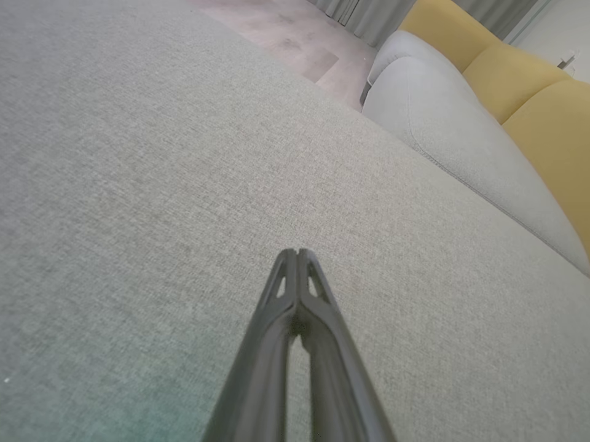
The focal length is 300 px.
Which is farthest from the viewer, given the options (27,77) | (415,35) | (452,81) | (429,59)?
(415,35)

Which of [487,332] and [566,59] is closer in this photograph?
[487,332]

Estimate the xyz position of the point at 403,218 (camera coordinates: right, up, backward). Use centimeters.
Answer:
(8.4, 0.2, -23.3)

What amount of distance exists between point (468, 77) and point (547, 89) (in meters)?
0.992

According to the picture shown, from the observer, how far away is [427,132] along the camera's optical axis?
0.612 metres

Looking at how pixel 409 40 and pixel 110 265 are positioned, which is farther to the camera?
pixel 409 40

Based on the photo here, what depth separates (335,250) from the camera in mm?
177

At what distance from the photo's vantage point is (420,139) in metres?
0.593

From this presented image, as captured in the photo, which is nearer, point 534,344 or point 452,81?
point 534,344

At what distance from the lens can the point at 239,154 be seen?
0.635 feet

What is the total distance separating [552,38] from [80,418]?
3056 mm

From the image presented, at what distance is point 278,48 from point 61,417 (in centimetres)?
180.7

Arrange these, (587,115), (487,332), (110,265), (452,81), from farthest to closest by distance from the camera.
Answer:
(452,81) → (587,115) → (487,332) → (110,265)

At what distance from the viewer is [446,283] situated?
0.675 feet

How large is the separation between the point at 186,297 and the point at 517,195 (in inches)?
27.69

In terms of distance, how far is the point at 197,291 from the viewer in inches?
5.03

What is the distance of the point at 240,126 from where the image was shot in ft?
0.704

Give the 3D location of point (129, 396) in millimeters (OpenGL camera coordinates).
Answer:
(-56, -60, -98)

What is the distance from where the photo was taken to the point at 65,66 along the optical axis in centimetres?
17.7

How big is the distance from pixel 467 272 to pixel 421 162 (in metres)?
0.164

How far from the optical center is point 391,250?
0.201m

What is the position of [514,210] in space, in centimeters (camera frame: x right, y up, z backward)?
(43.3, 2.0, -58.3)

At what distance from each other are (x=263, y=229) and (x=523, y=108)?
1.677m
